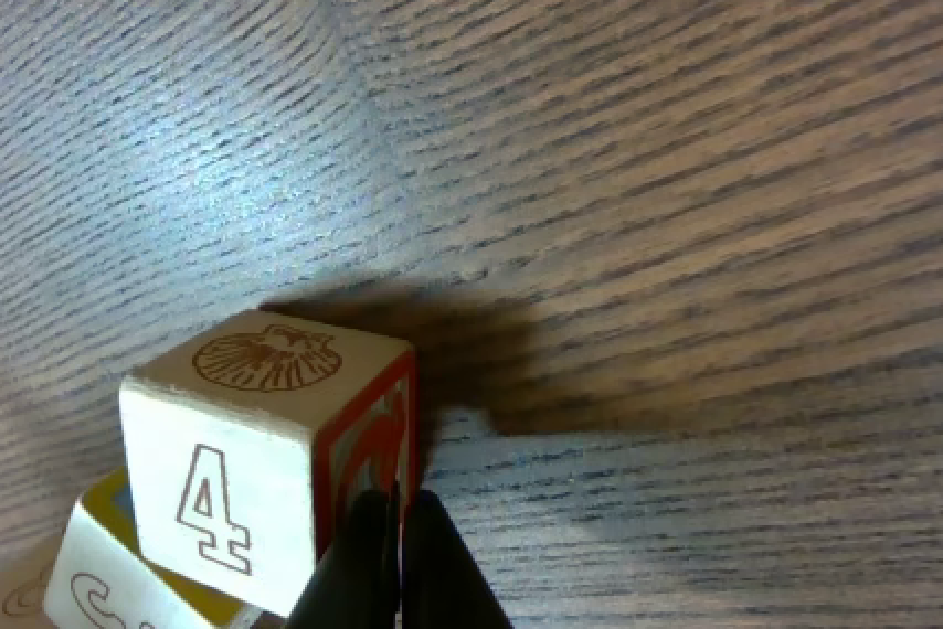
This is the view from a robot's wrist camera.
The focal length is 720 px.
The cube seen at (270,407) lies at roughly 0.087 m from the camera.
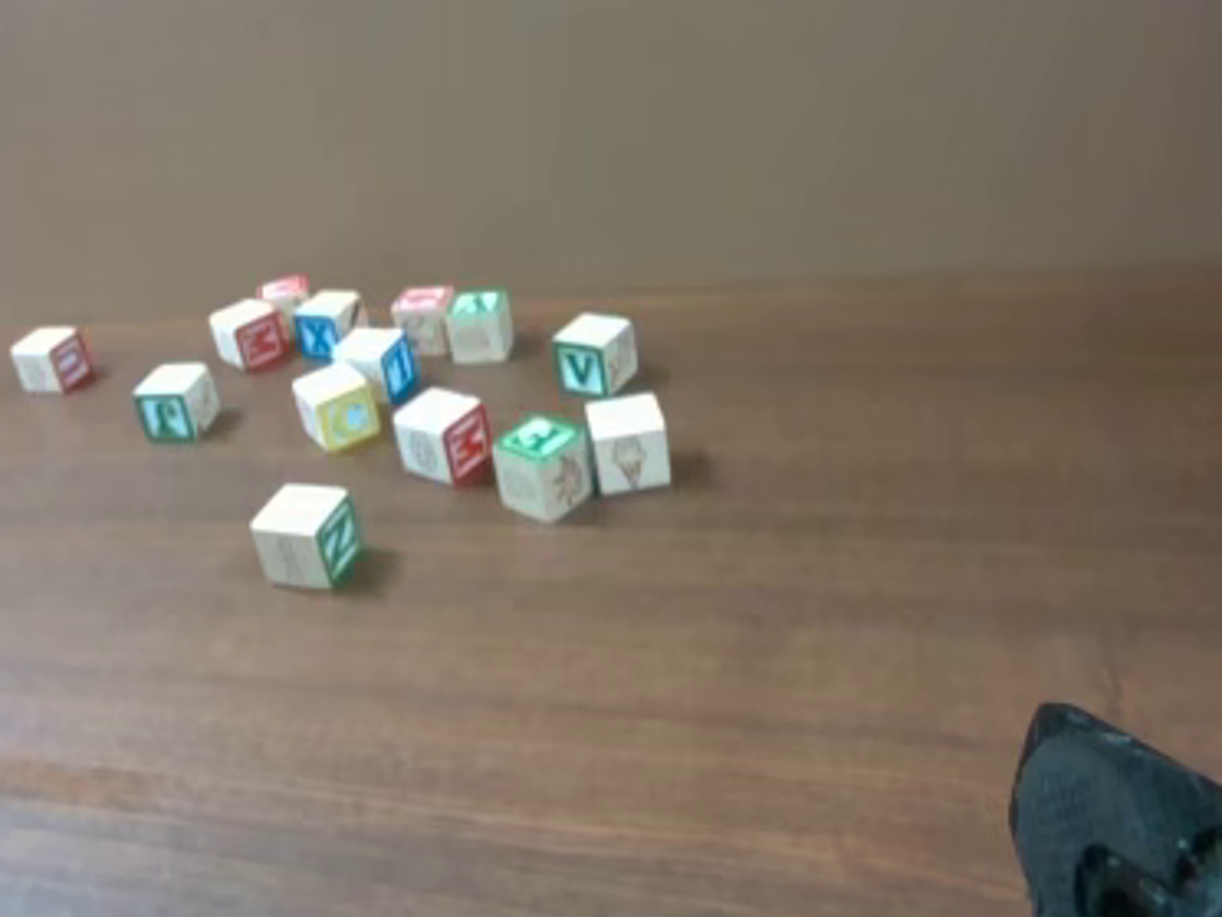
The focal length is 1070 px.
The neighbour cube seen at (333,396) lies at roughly 0.515 m from the camera.
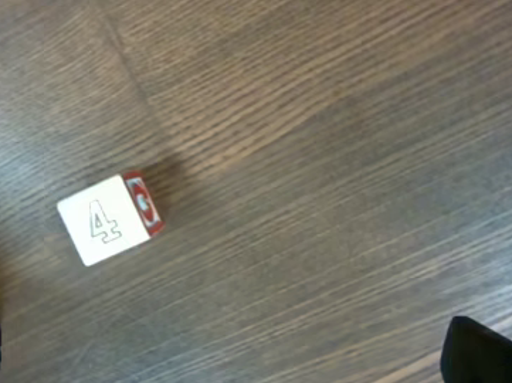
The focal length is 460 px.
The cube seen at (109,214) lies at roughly 0.187 m from the camera.
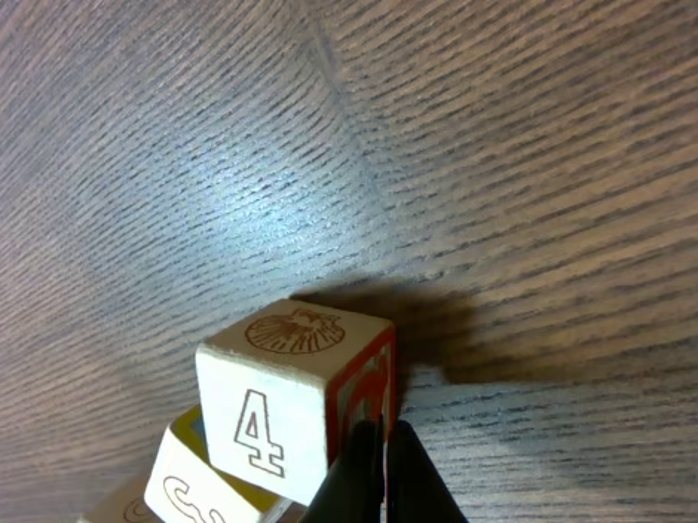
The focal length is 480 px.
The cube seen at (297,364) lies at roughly 0.087 m from the camera.
